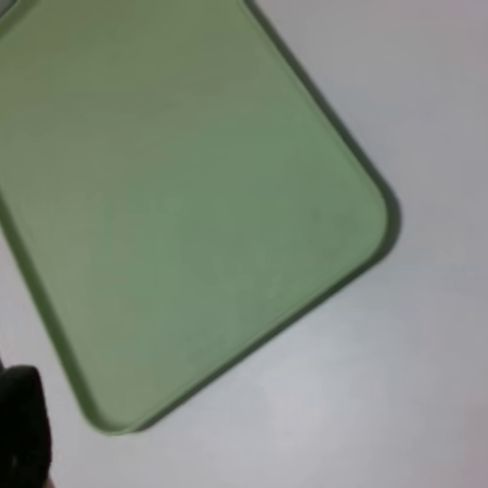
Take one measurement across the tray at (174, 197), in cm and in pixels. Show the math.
Real size ≈ 27.1 cm
Opposite edges: (16, 261), (293, 61)
Size in pixels = √((293 − 16)² + (261 − 61)²) = 342 px
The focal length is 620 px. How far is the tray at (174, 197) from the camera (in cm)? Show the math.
Depth = focal length × real size / size in pixels = 620 × 27.1 / 342 = 49.1 cm
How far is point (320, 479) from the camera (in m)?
0.398
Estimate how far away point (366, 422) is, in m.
0.393
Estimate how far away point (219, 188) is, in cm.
45.4
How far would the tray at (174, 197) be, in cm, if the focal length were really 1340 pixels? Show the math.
Depth = focal length × real size / size in pixels = 1340 × 27.1 / 342 = 106.2 cm
